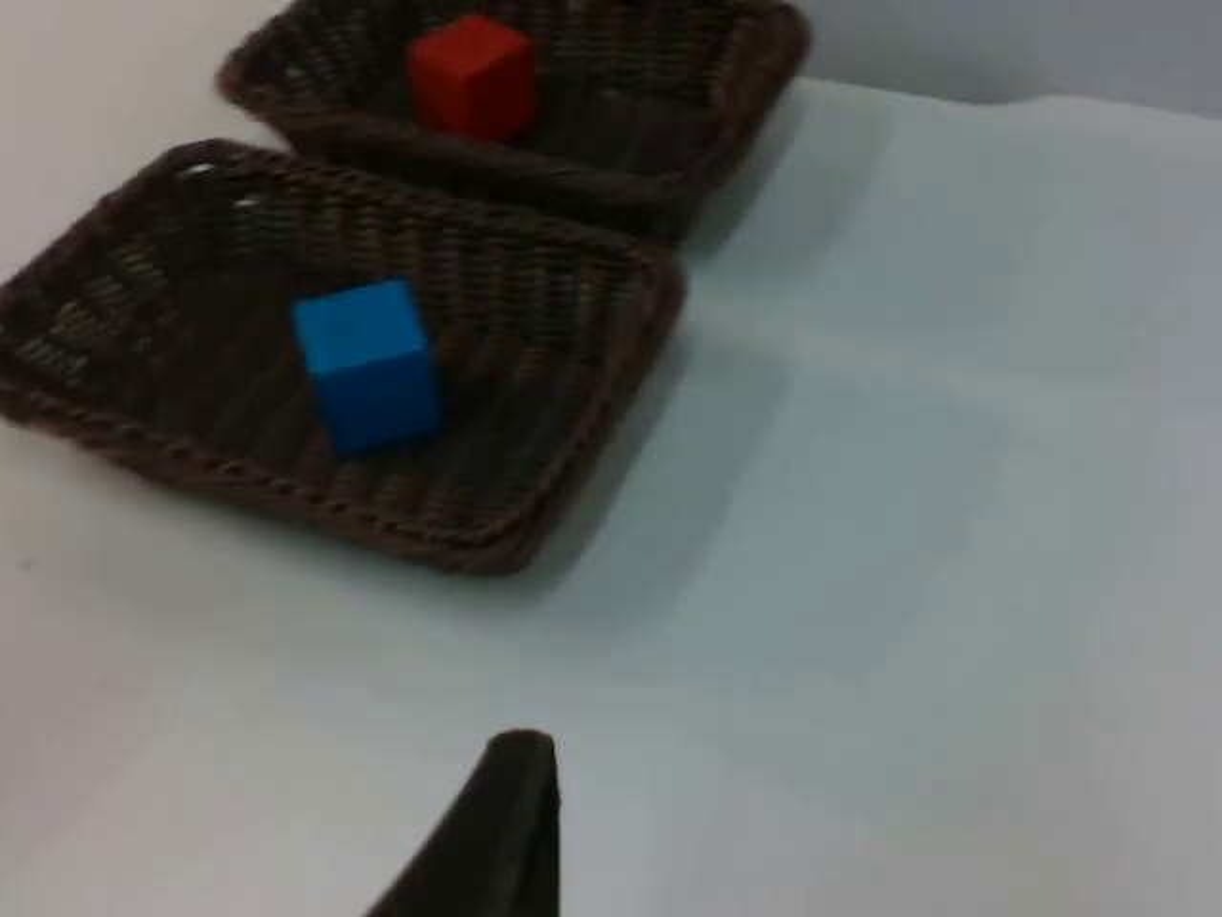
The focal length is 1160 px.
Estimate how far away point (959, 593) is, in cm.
47.0
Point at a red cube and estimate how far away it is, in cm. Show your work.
Pixel: (472, 75)
Opposite edges: (409, 78), (537, 78)
Size in pixels = 537 − 409 = 128 px
Actual size ≈ 7.1 cm
Depth = focal length × actual size / size in pixels = 1160 × 7.1 / 128 = 64.3 cm
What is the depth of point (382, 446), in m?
0.520
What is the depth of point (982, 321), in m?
0.575
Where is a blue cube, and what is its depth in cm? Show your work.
Pixel: (363, 335)
Opposite edges: (349, 290), (392, 441)
Size in pixels = √((392 − 349)² + (441 − 290)²) = 157 px
Actual size ≈ 6.8 cm
Depth = focal length × actual size / size in pixels = 1160 × 6.8 / 157 = 50.2 cm
